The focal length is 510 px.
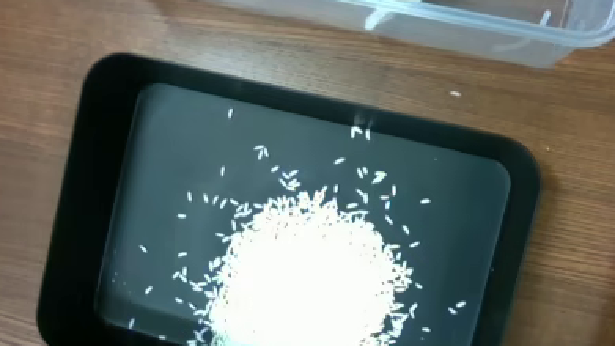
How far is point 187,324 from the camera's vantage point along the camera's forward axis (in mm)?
342

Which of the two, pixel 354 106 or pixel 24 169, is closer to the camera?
pixel 354 106

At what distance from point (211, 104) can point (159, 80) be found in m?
0.038

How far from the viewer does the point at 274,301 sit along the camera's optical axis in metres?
0.327

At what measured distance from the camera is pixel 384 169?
0.312 meters

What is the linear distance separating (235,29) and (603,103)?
0.766 ft

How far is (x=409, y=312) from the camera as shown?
30.5 cm

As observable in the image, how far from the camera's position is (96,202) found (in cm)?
34.9

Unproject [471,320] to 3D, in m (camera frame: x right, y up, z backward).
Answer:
(0.099, -0.089, -0.296)

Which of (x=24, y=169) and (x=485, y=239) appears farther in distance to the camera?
(x=24, y=169)

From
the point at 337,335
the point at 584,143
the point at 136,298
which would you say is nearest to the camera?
the point at 584,143

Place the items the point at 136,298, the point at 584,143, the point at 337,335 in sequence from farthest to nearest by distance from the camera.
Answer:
the point at 136,298 → the point at 337,335 → the point at 584,143

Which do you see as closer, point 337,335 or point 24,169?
point 337,335

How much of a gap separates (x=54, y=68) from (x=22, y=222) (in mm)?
108

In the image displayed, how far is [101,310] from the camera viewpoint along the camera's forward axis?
0.358 meters

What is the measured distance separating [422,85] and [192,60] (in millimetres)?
151

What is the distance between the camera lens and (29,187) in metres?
0.378

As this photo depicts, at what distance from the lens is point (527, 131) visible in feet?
0.962

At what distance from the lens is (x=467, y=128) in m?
0.297

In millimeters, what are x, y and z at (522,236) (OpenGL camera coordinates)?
(124, -37, -280)

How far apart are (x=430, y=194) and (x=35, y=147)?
271mm

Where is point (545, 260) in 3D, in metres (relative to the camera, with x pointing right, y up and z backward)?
(0.142, -0.052, -0.288)

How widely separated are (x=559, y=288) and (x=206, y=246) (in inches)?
8.74
